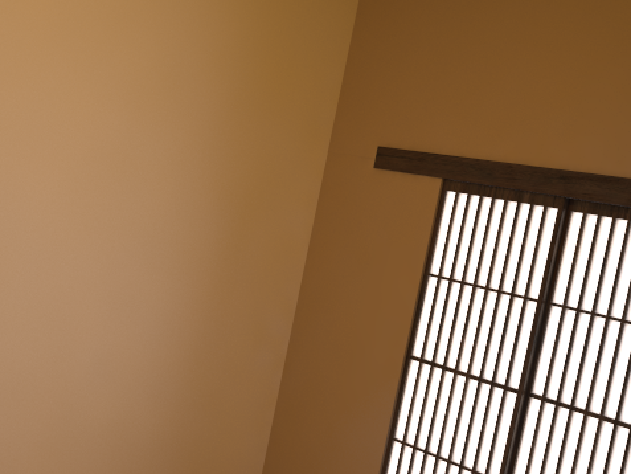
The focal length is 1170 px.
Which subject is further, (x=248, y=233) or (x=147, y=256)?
(x=248, y=233)

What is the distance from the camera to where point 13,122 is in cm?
476

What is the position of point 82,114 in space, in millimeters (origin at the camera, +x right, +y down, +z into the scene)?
(-993, -521, 4965)

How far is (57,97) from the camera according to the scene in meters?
4.88

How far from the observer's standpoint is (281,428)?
586cm

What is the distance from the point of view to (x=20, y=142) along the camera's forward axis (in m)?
4.80

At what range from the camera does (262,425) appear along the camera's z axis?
231 inches

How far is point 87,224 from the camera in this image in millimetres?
5059

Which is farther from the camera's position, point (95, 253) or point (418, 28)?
point (418, 28)

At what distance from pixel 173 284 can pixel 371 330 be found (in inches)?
37.1

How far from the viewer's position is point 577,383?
4666 millimetres

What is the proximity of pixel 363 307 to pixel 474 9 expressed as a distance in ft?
4.72

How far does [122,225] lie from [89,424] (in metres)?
0.91

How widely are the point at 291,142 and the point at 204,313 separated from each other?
0.94 metres

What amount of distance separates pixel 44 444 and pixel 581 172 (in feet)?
8.36

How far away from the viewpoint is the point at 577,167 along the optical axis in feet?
15.6

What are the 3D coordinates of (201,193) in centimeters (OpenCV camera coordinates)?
(-53, -20, 543)

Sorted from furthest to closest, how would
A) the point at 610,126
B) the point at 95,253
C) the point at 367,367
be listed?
the point at 367,367
the point at 95,253
the point at 610,126

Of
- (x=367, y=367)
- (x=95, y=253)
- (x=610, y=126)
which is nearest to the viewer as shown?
(x=610, y=126)

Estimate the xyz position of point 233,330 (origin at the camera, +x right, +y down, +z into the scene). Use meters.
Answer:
(-0.40, 0.45, 5.67)

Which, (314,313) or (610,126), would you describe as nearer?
(610,126)

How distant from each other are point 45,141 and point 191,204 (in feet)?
2.65

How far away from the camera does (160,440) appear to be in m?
5.48
